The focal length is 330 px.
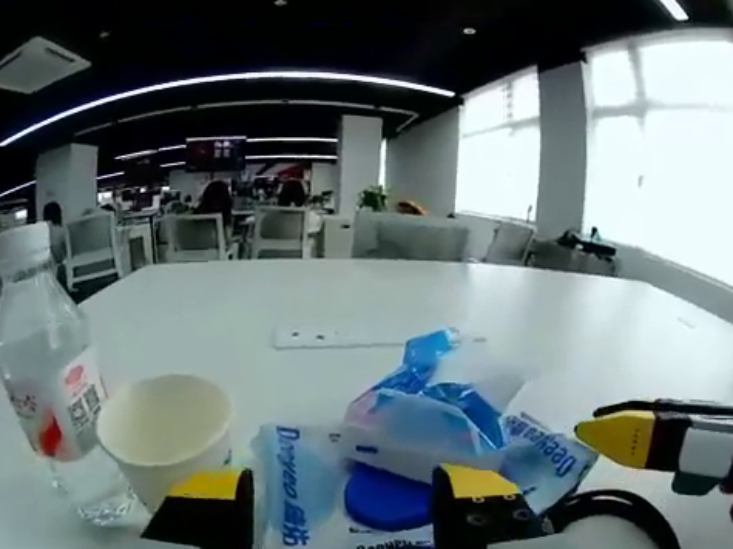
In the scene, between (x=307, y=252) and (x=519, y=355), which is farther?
(x=307, y=252)

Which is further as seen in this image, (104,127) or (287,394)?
(104,127)

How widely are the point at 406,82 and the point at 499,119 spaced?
128.6 centimetres

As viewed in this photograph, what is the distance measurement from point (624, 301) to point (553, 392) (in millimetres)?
779

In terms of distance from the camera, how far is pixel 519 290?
78.8 centimetres

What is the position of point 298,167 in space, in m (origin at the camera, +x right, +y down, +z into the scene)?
(-1.096, -1.793, 5.109)

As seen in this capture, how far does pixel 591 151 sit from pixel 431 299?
7.870 feet

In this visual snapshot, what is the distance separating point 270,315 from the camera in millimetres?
493

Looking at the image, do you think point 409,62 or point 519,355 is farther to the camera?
point 409,62

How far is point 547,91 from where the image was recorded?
2.326 meters

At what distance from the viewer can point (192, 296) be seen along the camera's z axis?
56.2 cm

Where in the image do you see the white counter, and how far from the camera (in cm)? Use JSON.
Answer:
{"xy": [480, 306], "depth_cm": 62.8}

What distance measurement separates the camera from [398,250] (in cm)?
116.2

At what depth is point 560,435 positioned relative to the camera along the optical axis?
0.191 metres

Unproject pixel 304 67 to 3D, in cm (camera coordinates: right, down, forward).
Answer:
(-69.7, -252.1, 328.8)

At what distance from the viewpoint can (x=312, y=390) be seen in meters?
0.302

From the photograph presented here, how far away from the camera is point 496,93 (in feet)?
10.374

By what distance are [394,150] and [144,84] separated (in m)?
4.124
